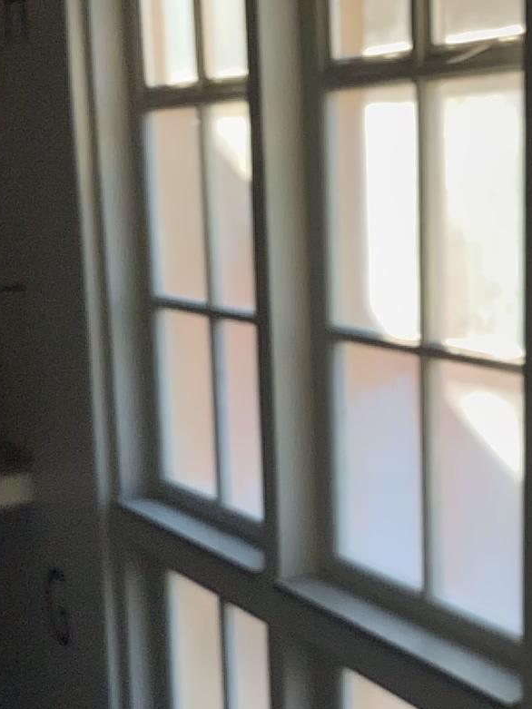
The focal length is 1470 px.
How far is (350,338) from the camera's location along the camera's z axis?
4926 millimetres

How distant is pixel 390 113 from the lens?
4.76 meters

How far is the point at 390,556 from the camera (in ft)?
16.1

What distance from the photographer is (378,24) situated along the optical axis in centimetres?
473

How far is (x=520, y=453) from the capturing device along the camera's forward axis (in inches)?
154

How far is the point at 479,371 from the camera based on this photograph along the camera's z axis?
4453 millimetres
